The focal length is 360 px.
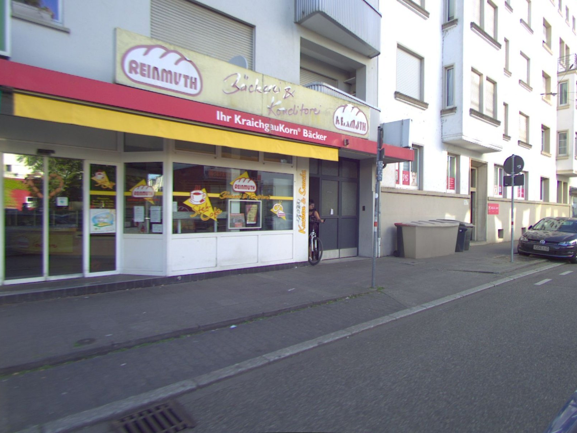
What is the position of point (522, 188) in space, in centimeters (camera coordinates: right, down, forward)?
(1321, -151, 1983)

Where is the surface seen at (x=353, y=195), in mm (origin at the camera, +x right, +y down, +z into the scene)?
(2107, -653, 11412)

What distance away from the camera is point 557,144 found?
23169 millimetres

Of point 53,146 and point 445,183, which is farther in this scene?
point 445,183

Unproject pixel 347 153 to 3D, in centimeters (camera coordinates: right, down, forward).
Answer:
(179, -183, 1074)

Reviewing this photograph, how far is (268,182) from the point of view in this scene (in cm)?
898

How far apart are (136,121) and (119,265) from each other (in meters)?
3.05

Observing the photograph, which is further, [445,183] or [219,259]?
[445,183]

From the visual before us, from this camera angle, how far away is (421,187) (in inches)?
497

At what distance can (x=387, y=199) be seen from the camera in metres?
11.5

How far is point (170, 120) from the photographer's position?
19.4 feet

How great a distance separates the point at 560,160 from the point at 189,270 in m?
26.4

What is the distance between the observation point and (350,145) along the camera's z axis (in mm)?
8575

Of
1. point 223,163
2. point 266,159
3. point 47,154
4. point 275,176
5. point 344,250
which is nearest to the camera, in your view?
point 47,154

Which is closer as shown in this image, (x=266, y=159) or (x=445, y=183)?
(x=266, y=159)

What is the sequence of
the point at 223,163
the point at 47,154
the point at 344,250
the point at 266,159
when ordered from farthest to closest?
the point at 344,250 > the point at 266,159 > the point at 223,163 > the point at 47,154

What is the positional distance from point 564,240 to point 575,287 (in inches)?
198

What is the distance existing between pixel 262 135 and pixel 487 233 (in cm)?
1378

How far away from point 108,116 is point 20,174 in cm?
1182

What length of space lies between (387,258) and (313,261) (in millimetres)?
2391

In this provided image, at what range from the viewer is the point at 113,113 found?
5367mm

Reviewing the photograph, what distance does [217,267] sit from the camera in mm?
7721

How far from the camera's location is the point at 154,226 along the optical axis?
7072 mm
